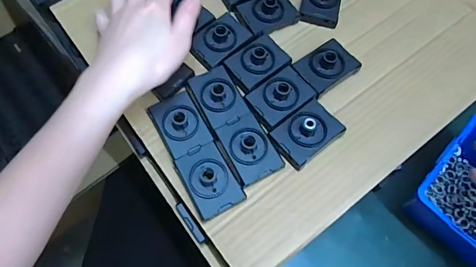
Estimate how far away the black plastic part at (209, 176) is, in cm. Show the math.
Edge pixels: (194, 152), (225, 210)
Real size ≈ 5.7 cm
Size in pixels = √((225 − 194)² + (210 − 152)²) = 66 px
Focal length ≈ 360 px
Distance = focal length × real size ÷ size in pixels = 360 × 5.7 ÷ 66 = 31.1 cm
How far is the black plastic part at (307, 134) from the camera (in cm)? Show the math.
Edge pixels: (280, 153), (329, 113)
Real size ≈ 5.7 cm
Size in pixels = √((329 − 280)² + (153 − 113)²) = 63 px
Distance = focal length × real size ÷ size in pixels = 360 × 5.7 ÷ 63 = 32.6 cm
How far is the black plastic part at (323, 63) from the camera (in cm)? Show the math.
Edge pixels: (304, 80), (348, 52)
Real size ≈ 5.2 cm
Size in pixels = √((348 − 304)² + (80 − 52)²) = 52 px
Distance = focal length × real size ÷ size in pixels = 360 × 5.2 ÷ 52 = 36.0 cm
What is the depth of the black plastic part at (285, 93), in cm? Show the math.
Edge pixels: (256, 114), (303, 79)
Real size ≈ 5.6 cm
Size in pixels = √((303 − 256)² + (114 − 79)²) = 59 px
Distance = focal length × real size ÷ size in pixels = 360 × 5.6 ÷ 59 = 34.2 cm
